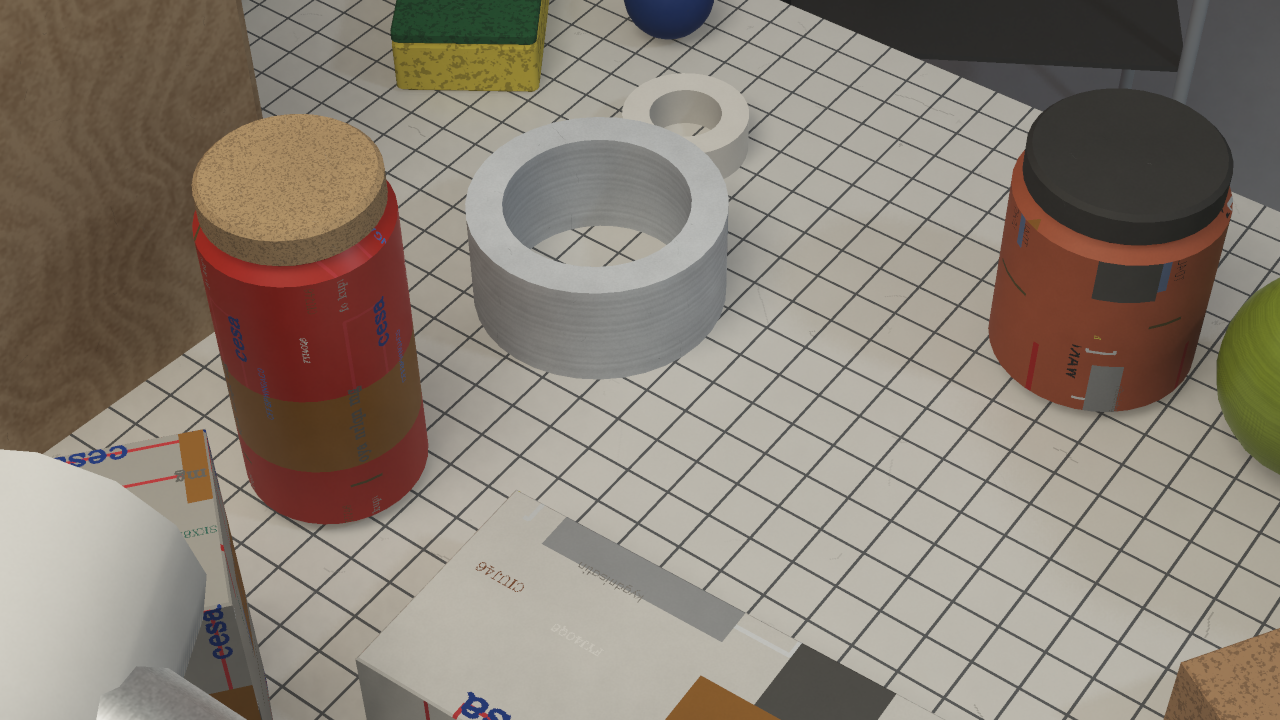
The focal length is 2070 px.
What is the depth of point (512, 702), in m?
0.672
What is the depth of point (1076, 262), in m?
0.753
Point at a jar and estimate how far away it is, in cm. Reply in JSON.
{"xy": [1110, 249], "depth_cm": 74.7}
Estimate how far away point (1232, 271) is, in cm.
86.5
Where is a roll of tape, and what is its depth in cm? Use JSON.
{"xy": [605, 301], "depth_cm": 79.5}
